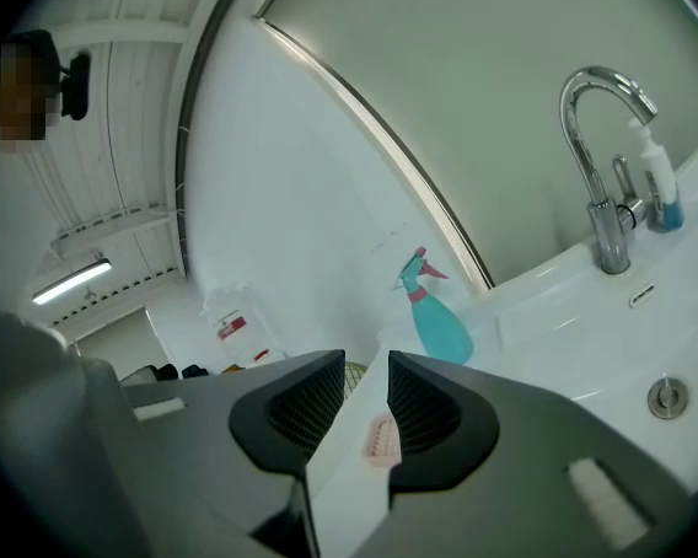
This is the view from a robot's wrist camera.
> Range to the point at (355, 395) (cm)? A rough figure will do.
34
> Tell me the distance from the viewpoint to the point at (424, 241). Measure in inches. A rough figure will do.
14
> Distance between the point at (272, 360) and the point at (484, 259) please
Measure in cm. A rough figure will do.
110
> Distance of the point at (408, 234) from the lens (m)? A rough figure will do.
0.37
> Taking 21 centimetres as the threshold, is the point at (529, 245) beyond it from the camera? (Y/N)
Y.
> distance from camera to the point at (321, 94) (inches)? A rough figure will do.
13
